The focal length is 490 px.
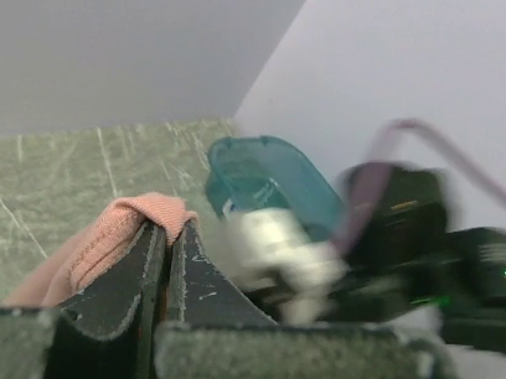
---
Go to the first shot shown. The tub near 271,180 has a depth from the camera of 1031 millimeters.
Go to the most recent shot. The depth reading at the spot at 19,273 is 608 millimeters.
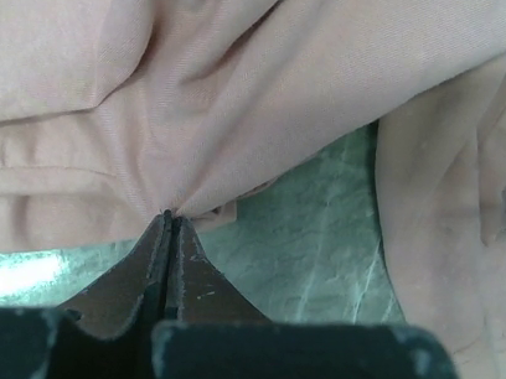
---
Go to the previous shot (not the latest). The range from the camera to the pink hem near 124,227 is 128 millimeters.
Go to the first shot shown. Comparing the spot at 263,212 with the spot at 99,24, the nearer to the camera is the spot at 263,212.
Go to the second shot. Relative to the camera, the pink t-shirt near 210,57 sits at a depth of 167 millimeters.
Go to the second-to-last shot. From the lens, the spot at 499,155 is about 783 millimeters away.
